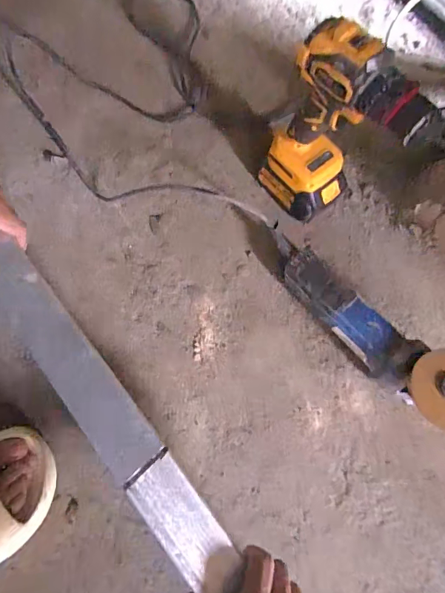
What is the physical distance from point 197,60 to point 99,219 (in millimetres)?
336

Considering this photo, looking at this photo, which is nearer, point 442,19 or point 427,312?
point 427,312

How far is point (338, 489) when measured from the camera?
526 millimetres

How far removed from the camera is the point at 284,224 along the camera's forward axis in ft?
1.96

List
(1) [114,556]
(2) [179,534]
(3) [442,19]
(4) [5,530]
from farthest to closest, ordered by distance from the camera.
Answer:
(3) [442,19], (1) [114,556], (4) [5,530], (2) [179,534]

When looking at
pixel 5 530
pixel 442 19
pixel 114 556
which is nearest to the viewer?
pixel 5 530

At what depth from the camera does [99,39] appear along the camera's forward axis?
26.10 inches

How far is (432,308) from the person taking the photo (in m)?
0.60

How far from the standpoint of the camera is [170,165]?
23.40 inches

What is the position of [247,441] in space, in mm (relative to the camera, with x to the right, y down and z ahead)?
(27, 178, 527)

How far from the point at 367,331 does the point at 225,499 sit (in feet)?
0.86

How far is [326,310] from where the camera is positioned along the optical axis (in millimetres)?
537

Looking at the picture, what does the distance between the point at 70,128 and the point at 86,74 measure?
0.12m

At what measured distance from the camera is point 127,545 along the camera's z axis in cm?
48.3

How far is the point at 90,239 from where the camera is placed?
1.858 feet

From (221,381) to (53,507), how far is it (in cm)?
25.0

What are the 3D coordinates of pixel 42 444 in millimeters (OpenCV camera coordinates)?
(-217, 175, 476)

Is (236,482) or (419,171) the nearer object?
(236,482)

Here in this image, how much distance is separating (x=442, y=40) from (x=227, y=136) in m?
0.39

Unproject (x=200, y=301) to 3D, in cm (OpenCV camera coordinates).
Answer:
(-3.3, 0.4, 56.4)

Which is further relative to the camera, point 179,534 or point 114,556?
point 114,556

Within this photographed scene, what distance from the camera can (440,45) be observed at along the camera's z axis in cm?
68.0

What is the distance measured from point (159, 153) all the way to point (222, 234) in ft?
0.53
